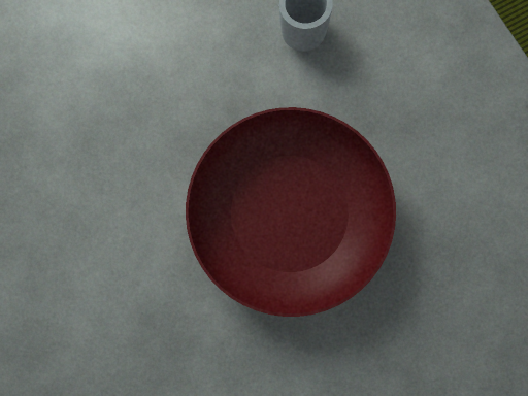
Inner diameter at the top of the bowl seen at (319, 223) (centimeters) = 12.8
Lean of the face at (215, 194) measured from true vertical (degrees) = 56
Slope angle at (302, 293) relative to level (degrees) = 37
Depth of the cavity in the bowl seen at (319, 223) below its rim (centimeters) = 2.8
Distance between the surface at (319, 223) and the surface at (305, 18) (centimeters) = 15.2
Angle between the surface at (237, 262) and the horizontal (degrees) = 29
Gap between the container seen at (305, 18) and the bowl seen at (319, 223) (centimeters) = 5.4
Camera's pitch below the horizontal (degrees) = 82
